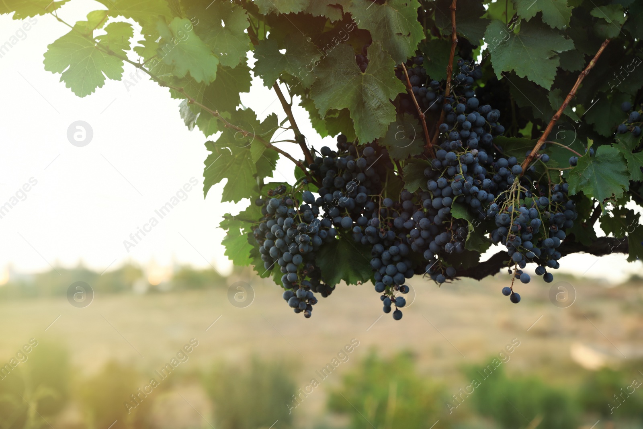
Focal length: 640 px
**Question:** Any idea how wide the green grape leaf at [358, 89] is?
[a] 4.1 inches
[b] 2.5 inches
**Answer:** a

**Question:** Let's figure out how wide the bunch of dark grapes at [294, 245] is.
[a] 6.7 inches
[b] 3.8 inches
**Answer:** b

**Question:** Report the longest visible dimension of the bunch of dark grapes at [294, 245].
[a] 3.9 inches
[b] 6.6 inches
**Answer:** b

